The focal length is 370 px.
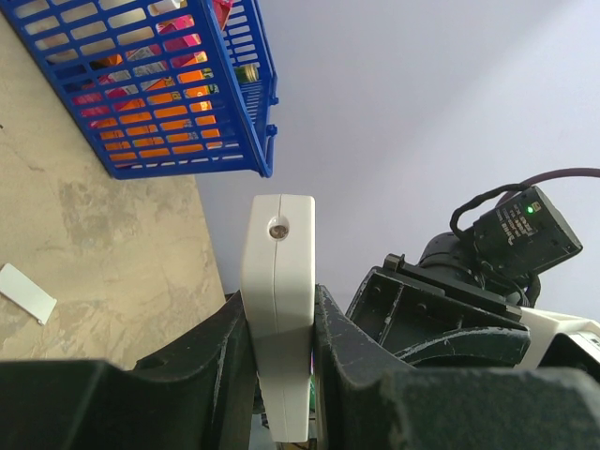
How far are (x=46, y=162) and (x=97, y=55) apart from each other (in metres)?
0.120

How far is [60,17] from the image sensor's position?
13.51 inches

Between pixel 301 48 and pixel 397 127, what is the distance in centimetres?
25.2

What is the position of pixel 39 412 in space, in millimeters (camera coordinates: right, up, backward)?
(-22, -15, -30)

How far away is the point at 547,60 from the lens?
0.695m

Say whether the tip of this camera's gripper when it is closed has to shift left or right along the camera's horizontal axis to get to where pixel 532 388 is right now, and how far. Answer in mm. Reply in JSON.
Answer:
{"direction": "right", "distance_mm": 28}

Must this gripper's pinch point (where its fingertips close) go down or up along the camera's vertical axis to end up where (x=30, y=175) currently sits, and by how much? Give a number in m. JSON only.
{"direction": "up", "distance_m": 0.074}

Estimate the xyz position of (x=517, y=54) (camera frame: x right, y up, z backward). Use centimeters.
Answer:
(40.8, 33.5, -69.8)

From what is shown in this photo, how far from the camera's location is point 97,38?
0.353m

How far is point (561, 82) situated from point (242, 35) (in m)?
0.617

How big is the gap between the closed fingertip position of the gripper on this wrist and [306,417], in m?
0.066

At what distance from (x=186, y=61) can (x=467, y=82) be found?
1.862 ft

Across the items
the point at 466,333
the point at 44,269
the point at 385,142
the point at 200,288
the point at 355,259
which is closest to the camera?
the point at 466,333

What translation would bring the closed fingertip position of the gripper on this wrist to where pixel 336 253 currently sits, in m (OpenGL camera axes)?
(0.074, -0.032, -0.654)

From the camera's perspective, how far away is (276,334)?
10.9cm

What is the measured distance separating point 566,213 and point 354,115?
1.562 feet

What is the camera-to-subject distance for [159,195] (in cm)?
59.3

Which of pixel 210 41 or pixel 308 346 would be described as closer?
pixel 308 346

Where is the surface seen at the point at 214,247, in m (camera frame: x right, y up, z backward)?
(-0.206, -0.045, -0.821)

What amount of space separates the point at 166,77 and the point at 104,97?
0.078 metres

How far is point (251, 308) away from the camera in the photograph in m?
0.100

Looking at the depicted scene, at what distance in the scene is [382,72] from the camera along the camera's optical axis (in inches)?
28.63

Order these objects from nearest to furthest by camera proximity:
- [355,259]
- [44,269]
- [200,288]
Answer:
[44,269], [200,288], [355,259]

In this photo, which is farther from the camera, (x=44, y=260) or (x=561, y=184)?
(x=561, y=184)

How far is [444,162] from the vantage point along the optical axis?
746 millimetres

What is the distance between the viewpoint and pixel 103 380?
36 mm

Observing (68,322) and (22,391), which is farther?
(68,322)
